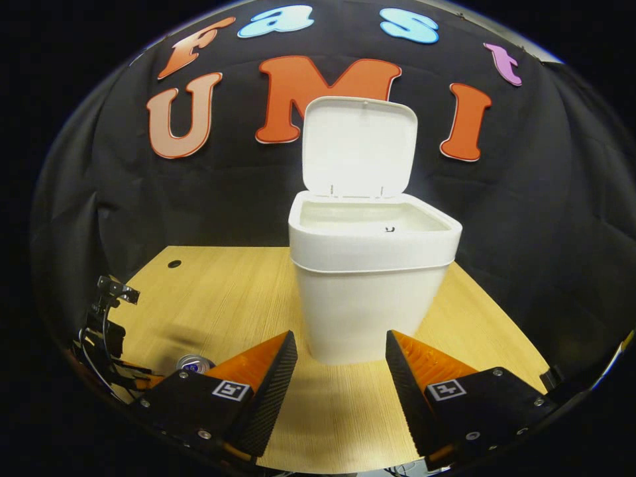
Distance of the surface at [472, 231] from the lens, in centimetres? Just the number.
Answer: 58.3
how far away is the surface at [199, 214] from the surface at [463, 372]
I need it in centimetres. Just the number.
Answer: 75.3
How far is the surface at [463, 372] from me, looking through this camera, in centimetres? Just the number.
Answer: 6.6
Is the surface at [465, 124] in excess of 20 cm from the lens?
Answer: Yes.
